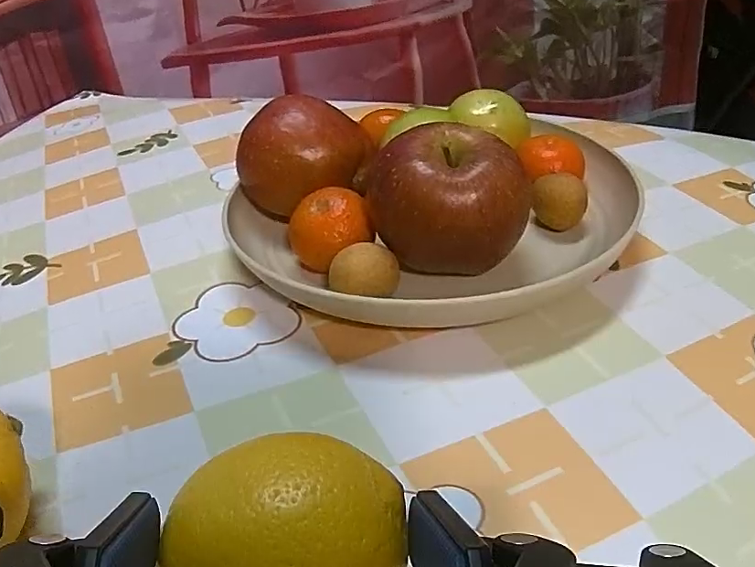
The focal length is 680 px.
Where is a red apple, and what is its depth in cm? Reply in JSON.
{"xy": [450, 190], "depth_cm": 24.6}
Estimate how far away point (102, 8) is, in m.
0.78
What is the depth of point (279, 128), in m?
0.30
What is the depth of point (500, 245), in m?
0.25
